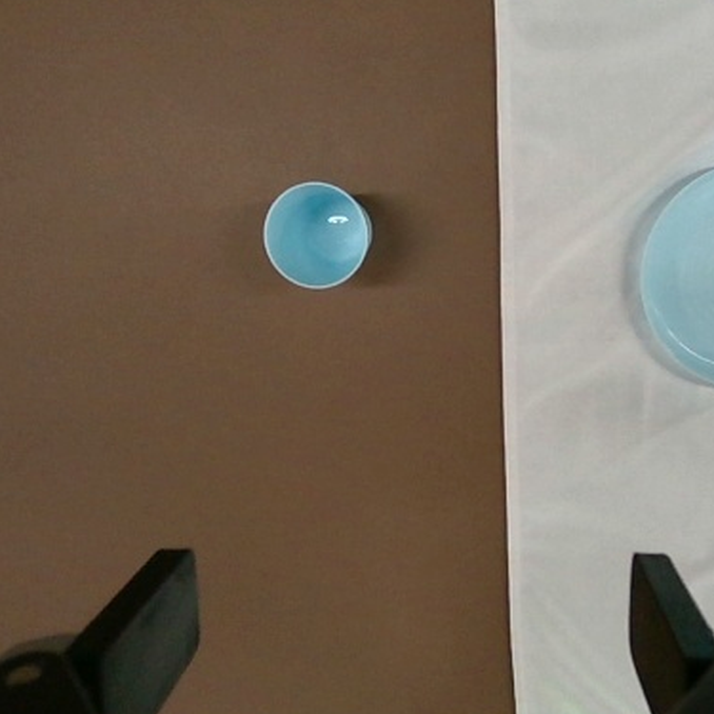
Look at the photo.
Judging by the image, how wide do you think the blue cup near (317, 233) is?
approx. 8.9 cm
